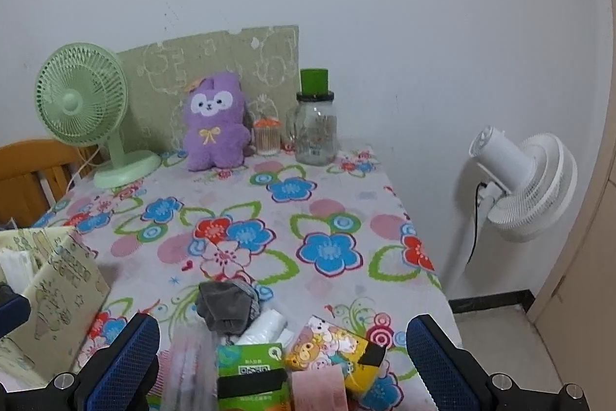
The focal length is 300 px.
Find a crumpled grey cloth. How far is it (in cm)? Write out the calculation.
Position in the image: (229, 300)
Opposite edges: (196, 311), (260, 307)
Apparent size = √((260 - 196)² + (311 - 307)²) = 64 px
True size ≈ 6.0 cm
Depth = focal length · true size / apparent size = 300 · 6.0 / 64 = 28.1 cm
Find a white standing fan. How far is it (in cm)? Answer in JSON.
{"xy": [524, 185], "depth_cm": 50.6}
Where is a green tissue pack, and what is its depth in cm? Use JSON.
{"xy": [253, 385], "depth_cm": 20.1}
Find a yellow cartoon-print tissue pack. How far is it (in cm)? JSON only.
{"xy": [334, 353], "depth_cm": 22.4}
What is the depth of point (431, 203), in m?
0.780
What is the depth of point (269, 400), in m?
0.192
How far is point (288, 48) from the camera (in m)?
0.574
